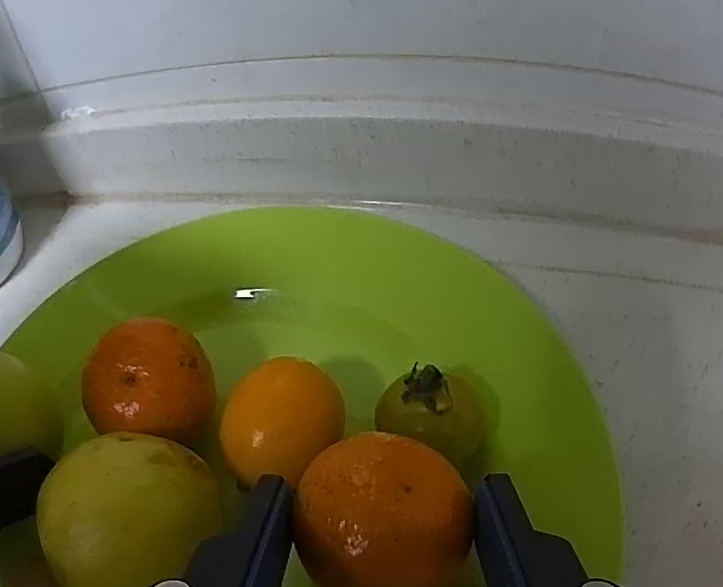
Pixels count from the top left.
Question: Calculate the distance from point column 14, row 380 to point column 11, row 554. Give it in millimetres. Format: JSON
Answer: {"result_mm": 58}

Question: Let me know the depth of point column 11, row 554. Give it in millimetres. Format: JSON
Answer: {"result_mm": 137}

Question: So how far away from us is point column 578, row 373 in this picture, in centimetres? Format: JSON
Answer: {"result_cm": 14.8}

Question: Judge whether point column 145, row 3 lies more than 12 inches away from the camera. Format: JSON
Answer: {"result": false}

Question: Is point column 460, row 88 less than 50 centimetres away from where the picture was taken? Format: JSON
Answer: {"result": true}

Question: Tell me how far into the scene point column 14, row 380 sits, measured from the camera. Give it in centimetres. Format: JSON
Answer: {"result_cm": 13.8}

